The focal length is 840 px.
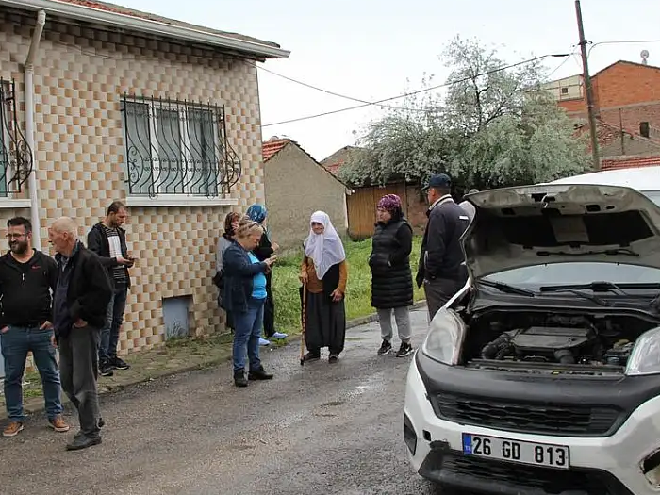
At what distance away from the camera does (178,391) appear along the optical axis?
8.45 m

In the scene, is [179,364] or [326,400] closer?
[326,400]

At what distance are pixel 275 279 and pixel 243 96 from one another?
19.4 ft

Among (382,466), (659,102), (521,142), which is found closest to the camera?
(382,466)

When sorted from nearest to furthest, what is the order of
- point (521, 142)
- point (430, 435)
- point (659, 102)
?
1. point (430, 435)
2. point (521, 142)
3. point (659, 102)

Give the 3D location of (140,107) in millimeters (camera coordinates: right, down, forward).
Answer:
(-2430, -1797, 10735)

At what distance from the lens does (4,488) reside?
5569 millimetres

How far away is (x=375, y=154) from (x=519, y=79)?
6.21 metres

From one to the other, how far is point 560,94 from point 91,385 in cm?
5049

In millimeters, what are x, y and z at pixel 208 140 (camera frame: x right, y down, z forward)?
(-1684, -1481, 11665)

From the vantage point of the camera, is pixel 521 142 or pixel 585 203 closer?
pixel 585 203

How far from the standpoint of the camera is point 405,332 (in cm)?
981

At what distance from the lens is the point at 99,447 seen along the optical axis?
257 inches

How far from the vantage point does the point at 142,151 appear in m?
10.7

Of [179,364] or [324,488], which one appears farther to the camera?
[179,364]

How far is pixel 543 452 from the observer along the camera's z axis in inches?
169

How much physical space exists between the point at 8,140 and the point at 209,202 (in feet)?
9.77

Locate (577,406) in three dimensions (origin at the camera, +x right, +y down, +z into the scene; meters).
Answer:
(1.22, 0.79, 4.30)

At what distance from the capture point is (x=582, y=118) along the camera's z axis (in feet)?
157

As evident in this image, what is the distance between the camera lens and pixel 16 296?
267 inches

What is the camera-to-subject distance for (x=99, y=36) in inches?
402

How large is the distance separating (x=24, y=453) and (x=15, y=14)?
5199 mm

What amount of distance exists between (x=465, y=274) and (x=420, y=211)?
25969 millimetres
